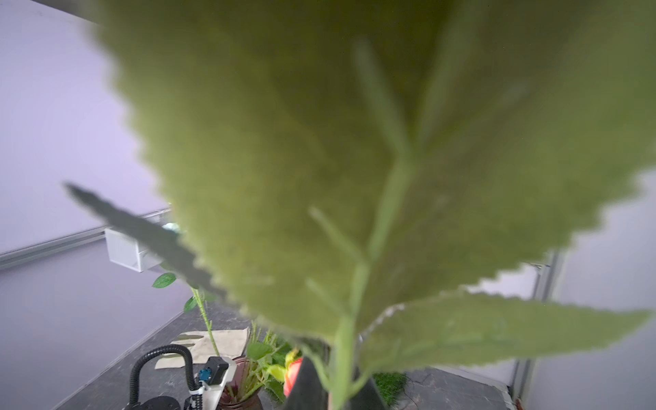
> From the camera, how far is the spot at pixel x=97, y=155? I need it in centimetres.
67.9 cm
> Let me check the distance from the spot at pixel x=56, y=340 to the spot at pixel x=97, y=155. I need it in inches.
18.8 in
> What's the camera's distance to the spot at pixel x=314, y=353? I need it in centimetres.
7.3 cm
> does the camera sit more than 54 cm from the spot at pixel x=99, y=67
yes
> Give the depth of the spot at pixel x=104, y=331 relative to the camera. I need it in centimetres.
70.2 cm
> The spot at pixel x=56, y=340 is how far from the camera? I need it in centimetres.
60.9 cm
